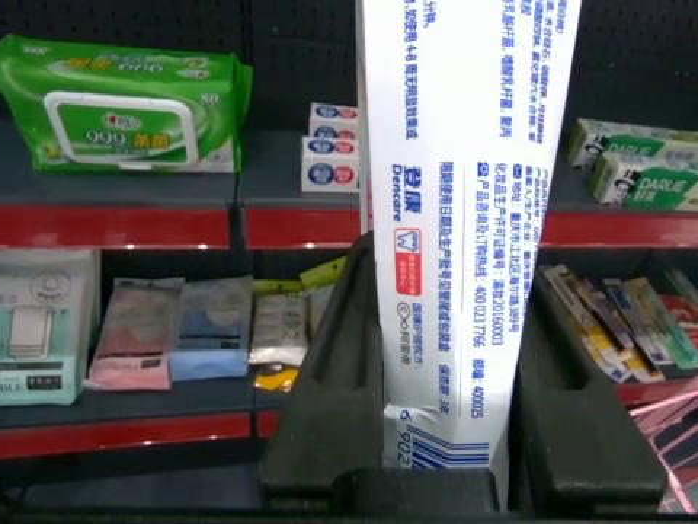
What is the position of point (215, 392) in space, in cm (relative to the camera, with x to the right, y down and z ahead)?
(-21.5, 21.2, 80.2)

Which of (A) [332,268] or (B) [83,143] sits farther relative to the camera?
(A) [332,268]

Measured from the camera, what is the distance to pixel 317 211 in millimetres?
492

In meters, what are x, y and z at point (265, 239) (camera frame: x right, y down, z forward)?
(-0.084, -0.022, 0.494)

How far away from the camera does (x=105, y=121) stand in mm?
451

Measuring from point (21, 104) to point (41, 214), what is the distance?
0.096m

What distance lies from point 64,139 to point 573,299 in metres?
0.894

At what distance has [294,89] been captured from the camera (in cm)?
72.0

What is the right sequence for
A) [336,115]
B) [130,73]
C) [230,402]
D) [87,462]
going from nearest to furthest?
[130,73], [336,115], [230,402], [87,462]

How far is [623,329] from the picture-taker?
0.923m

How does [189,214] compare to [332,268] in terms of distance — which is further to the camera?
[332,268]

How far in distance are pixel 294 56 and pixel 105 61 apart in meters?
0.300

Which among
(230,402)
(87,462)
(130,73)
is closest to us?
(130,73)

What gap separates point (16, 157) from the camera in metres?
0.506

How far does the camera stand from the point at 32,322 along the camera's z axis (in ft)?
2.517

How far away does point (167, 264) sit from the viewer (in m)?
0.921

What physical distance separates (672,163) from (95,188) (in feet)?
2.053

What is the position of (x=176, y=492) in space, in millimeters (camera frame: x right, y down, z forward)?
(-370, 499, 1071)

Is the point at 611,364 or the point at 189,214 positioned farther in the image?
the point at 611,364

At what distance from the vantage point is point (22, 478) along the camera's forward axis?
106.4cm

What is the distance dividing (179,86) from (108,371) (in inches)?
20.41

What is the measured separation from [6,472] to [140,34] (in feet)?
3.110

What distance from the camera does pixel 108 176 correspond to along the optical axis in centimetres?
49.9
